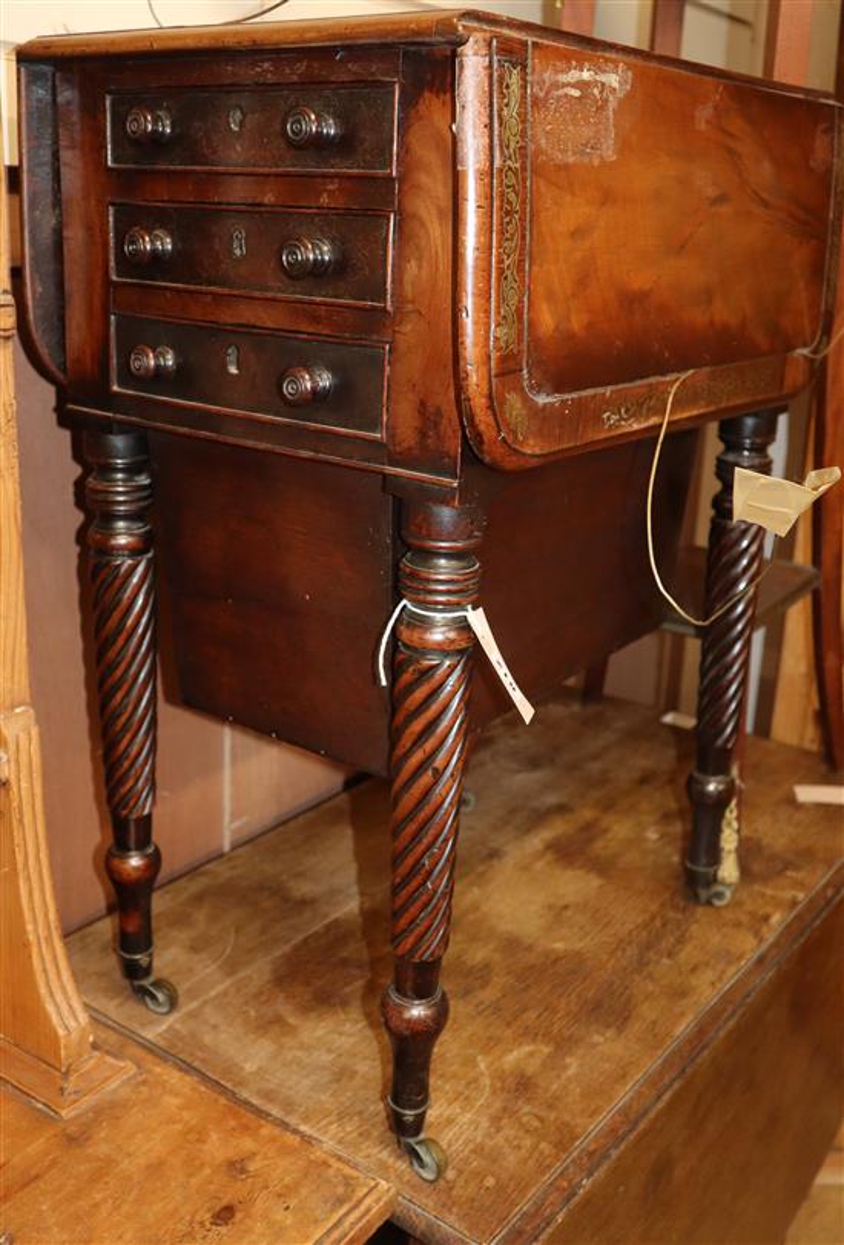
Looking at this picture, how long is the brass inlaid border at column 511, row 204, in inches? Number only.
6.5
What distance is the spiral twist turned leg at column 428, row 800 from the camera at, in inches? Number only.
50.6
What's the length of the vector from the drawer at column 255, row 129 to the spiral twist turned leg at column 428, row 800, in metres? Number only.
0.431
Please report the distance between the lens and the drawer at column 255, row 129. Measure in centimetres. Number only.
124.9
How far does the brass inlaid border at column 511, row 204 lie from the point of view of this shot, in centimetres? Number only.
116.7
